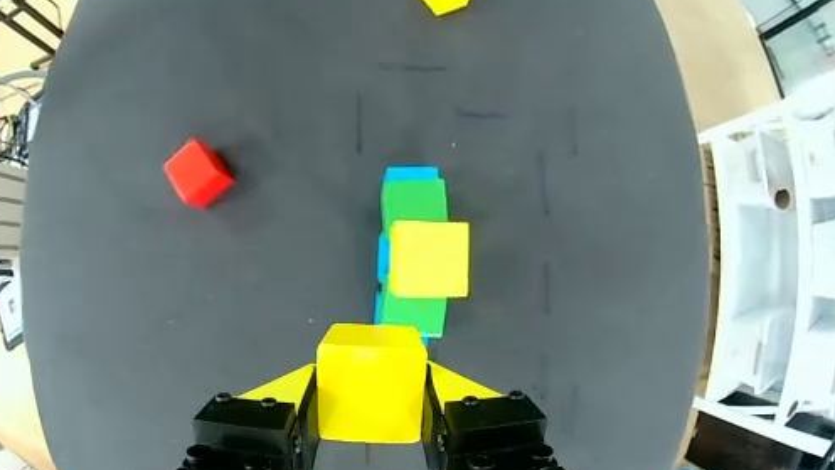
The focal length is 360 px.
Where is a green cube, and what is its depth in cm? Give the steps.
Location: (403, 199)
Edge pixels: (381, 205), (446, 202)
Size in the image = √((446 - 381)² + (205 - 202)²) = 65 px
True size ≈ 3.2 cm
Depth = focal length × true size / size in the image = 360 × 3.2 / 65 = 17.7 cm
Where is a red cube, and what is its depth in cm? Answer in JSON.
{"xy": [197, 174], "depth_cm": 19.3}
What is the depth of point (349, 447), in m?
0.219
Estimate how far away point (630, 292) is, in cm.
23.8
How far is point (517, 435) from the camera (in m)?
0.068
